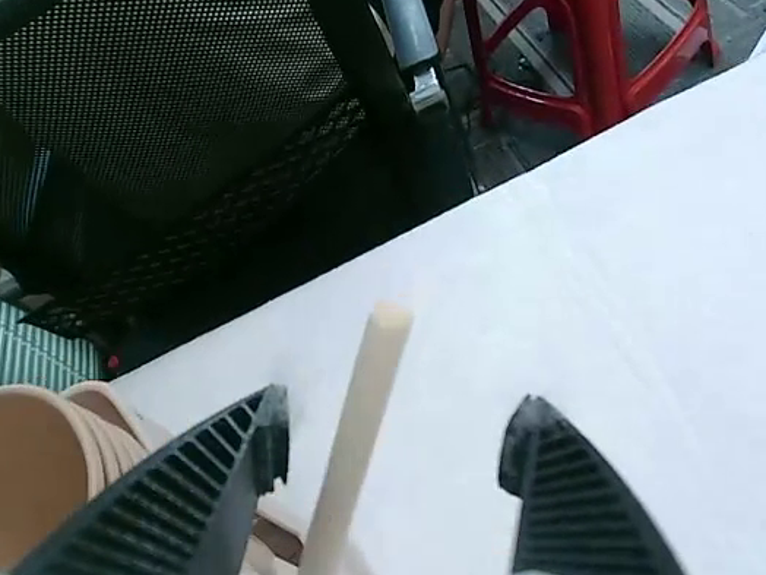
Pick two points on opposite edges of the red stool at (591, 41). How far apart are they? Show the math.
Real span ≈ 36.8 cm
Edge pixels: (471, 41), (715, 41)
Apparent span = 715 − 471 = 244 px
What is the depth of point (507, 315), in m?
0.31
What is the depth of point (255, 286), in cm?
61.5
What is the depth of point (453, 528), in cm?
27.8
